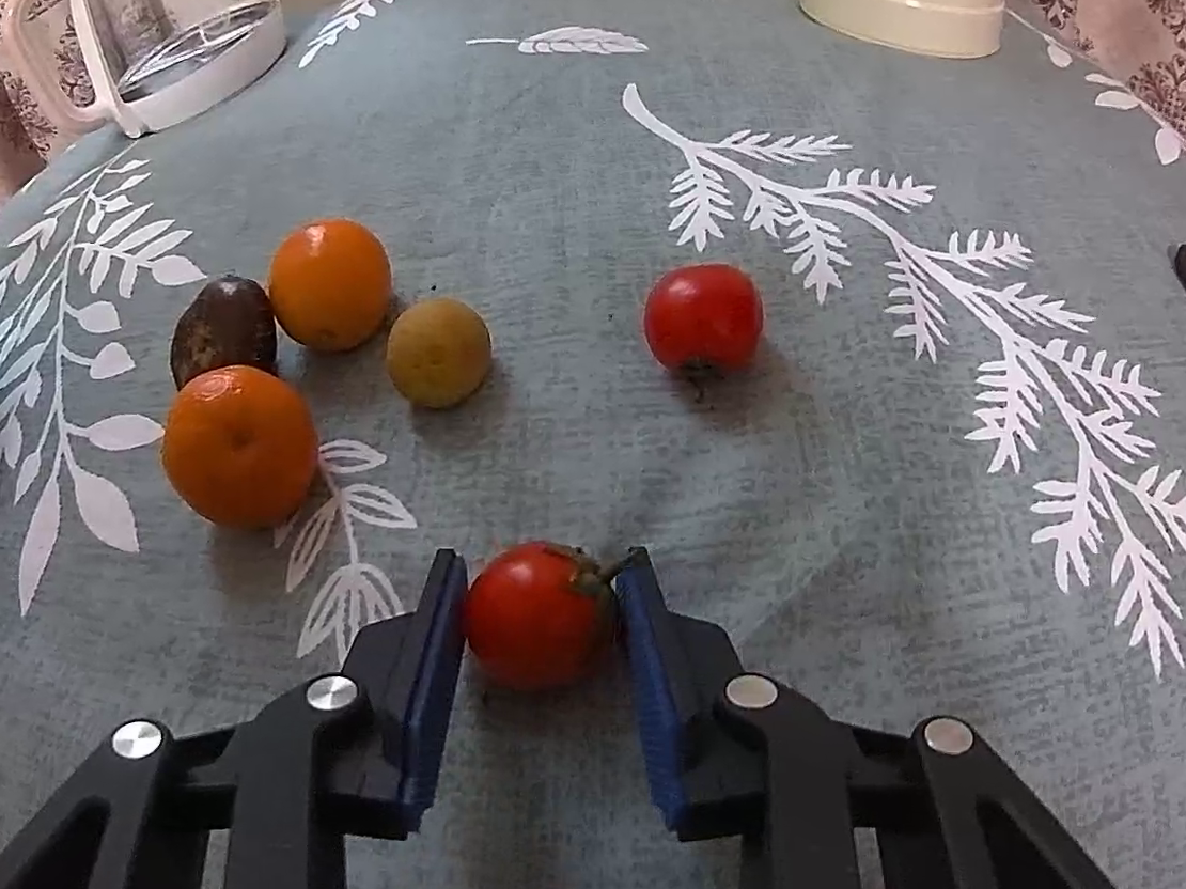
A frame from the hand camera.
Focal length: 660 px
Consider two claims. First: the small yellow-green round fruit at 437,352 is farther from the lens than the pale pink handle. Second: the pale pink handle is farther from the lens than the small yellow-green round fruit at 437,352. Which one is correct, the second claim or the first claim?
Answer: the second claim
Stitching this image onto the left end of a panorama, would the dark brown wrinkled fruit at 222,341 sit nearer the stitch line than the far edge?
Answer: no
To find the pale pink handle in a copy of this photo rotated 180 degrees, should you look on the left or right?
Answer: right
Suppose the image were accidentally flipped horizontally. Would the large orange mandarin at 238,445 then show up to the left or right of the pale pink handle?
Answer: left
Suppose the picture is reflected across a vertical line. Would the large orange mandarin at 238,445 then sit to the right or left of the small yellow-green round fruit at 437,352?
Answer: right
